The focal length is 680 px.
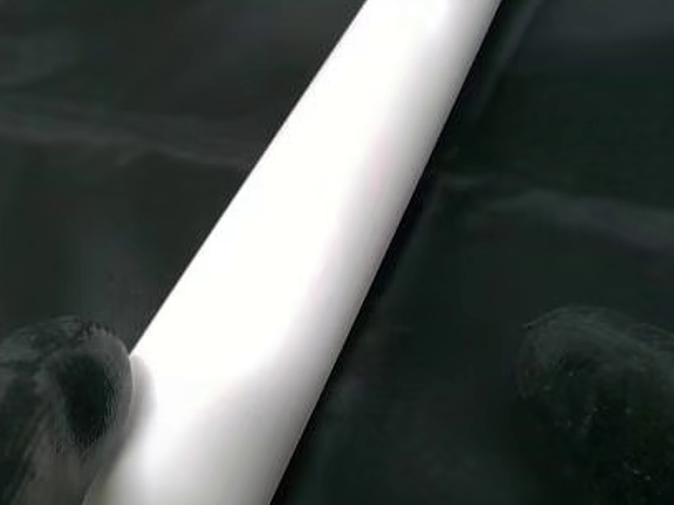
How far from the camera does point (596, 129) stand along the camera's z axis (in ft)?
0.490

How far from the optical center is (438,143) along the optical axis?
15.9cm

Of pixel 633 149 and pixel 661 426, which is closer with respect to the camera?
pixel 661 426

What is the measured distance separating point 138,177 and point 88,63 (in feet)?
0.201

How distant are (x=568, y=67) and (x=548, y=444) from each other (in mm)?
92

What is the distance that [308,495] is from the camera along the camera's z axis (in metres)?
0.114

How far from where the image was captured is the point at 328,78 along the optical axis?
0.461ft

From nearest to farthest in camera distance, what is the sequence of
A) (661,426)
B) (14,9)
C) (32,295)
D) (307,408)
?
(661,426)
(307,408)
(32,295)
(14,9)

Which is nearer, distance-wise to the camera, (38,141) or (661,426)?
(661,426)

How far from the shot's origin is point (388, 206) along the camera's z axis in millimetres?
128

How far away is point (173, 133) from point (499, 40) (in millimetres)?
84

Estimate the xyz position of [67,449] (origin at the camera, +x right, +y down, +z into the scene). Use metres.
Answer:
(-0.032, 0.023, 0.076)

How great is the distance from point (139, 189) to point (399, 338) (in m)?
0.077

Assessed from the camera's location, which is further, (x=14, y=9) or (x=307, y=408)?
(x=14, y=9)

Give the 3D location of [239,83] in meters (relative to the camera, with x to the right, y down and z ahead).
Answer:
(-0.026, -0.044, 0.180)

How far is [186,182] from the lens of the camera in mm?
162

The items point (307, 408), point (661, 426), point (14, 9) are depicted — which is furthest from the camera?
point (14, 9)

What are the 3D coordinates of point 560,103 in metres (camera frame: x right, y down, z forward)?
(0.049, -0.032, 0.156)

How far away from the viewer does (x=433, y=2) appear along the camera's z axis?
0.148 m

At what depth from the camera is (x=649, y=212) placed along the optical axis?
0.134 meters

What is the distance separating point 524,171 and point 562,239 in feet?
0.064

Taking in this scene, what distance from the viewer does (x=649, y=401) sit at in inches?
2.89
